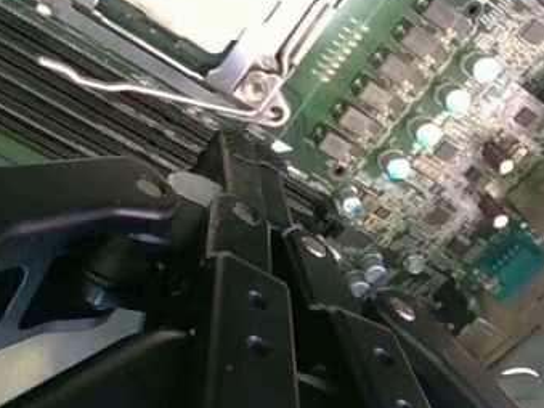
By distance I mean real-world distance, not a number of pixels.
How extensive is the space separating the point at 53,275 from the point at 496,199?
0.599ft

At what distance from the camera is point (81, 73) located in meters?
0.20

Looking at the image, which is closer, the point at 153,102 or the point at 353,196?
the point at 153,102

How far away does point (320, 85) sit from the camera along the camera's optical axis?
21.1 cm

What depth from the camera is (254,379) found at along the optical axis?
0.249 feet

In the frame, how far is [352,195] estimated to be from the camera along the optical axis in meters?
0.23

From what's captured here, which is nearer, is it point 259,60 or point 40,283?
point 40,283

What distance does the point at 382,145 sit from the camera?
22.5 cm

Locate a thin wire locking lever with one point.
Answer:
(109, 85)

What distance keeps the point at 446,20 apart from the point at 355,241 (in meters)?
0.09

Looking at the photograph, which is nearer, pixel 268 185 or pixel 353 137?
pixel 268 185

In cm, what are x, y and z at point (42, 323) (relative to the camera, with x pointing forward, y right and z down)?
(9.8, -3.6, 1.9)

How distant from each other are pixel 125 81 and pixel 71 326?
11.4 cm

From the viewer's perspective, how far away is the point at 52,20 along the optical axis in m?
0.19

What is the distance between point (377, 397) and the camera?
0.09 m

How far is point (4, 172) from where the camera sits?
9.1 cm

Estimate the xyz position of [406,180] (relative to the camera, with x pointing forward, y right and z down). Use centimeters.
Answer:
(23.4, 4.7, -0.8)

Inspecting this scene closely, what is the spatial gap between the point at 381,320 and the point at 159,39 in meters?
0.12
